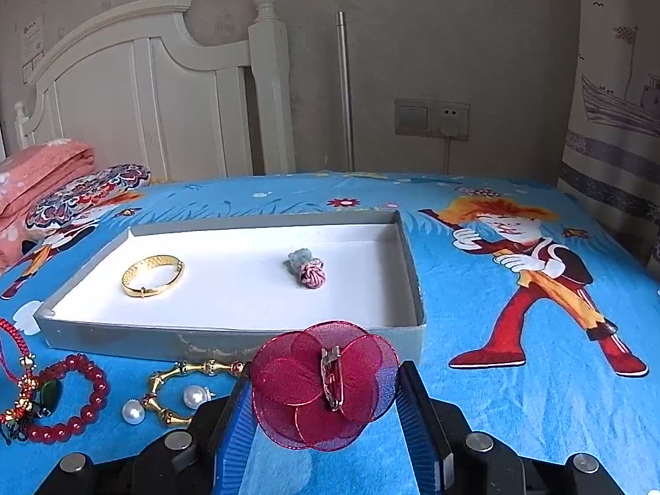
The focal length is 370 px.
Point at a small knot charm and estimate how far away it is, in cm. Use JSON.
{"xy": [305, 267], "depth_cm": 29.0}
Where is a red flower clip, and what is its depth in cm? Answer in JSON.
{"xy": [322, 382], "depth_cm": 11.2}
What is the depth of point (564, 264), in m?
0.304
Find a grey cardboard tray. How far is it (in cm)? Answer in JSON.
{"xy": [144, 341], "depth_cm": 21.8}
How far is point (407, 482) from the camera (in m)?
0.151
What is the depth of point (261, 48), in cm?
74.7
